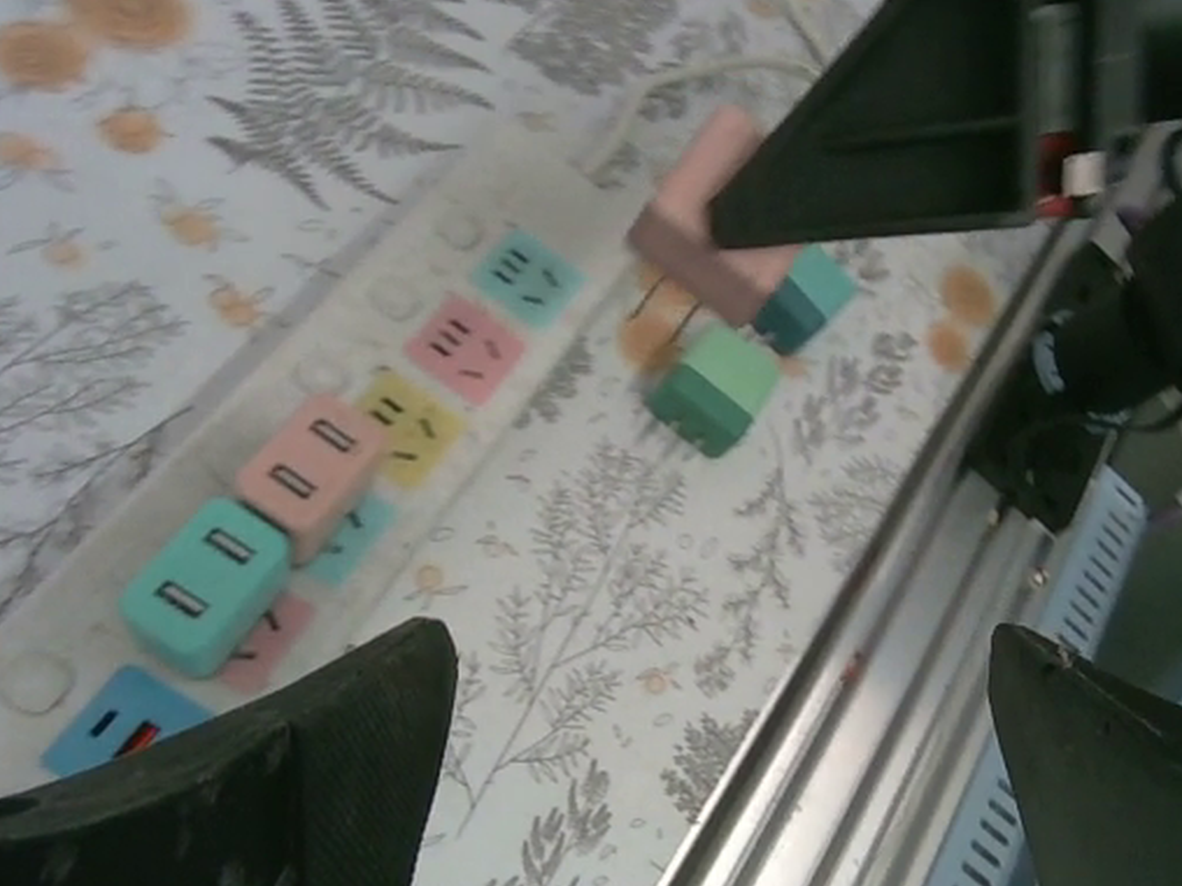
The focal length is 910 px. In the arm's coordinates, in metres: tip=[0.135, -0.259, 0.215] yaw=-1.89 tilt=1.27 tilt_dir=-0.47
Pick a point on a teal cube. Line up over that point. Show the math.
Teal cube: at (215, 580)
Where the gripper would land: (477, 768)
Gap right in the picture ≈ -0.087 m
Gap up in the picture ≈ 0.037 m
Picture right, in the arm's axes = (cos(yaw), sin(yaw)) = (cos(-1.89), sin(-1.89)) = (-0.314, -0.949)
Picture up, in the arm's axes = (-sin(yaw), cos(yaw)) = (0.949, -0.314)
Move = gap right × picture right + gap up × picture up = -0.087 × (-0.314, -0.949) + 0.037 × (0.949, -0.314) = (0.062, 0.071) m
Goal = tip + move = (0.135, -0.259) + (0.062, 0.071) = (0.197, -0.188) m
Distance to move = √(0.062² + 0.071²) = 0.094 m
Lined up before the move (within 0.02 m)? 0.094 ≥ 0.02, so no
